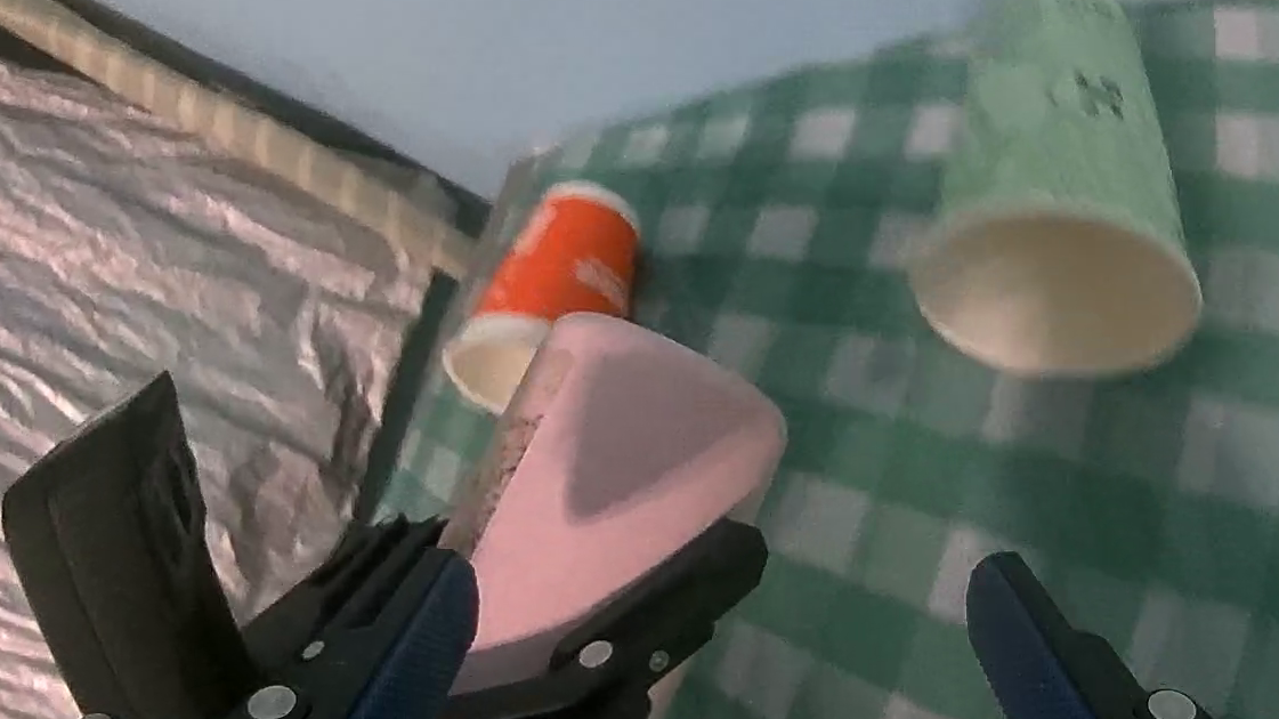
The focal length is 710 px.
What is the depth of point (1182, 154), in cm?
21.1
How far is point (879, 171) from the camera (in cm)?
30.1
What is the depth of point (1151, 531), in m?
0.181
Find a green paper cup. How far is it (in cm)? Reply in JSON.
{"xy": [1049, 261], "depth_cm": 21.3}
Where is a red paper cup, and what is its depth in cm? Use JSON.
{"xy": [574, 251], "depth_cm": 33.1}
